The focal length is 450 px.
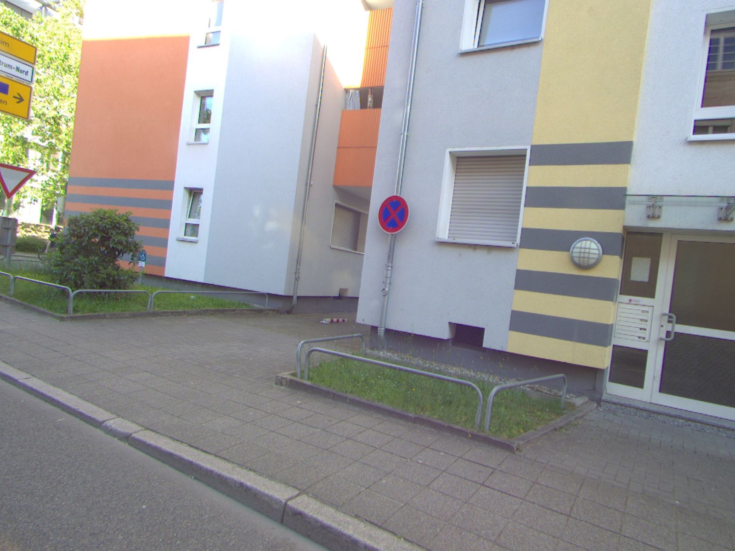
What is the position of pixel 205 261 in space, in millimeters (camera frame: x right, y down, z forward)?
(-4651, -364, 13461)

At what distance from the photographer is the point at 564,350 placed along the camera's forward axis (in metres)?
5.77

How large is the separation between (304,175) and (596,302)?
855 centimetres

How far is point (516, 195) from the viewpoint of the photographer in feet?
21.5

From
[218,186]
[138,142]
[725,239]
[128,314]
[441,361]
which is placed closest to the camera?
[725,239]

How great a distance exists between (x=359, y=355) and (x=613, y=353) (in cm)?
350

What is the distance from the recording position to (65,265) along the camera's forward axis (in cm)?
951

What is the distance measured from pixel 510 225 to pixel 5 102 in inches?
426

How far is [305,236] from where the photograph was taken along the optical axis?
12545 mm

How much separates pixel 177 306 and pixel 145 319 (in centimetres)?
105

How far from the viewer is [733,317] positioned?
7.20 m

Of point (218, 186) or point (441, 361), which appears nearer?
point (441, 361)

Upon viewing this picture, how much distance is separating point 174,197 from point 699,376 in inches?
540

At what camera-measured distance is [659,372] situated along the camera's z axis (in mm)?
5509

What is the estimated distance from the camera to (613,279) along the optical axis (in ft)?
18.1

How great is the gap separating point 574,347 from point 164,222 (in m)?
12.6

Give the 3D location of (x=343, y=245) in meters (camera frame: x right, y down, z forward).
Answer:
(-0.75, -0.92, 14.88)

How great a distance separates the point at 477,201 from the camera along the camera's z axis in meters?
6.88

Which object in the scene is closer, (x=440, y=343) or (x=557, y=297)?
(x=557, y=297)

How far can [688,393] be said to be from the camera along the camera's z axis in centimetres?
534

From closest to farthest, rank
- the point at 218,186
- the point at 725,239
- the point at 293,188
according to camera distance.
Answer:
the point at 725,239 < the point at 293,188 < the point at 218,186

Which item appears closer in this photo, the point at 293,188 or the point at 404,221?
the point at 404,221

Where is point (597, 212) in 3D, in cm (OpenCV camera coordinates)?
(295, -77, 565)
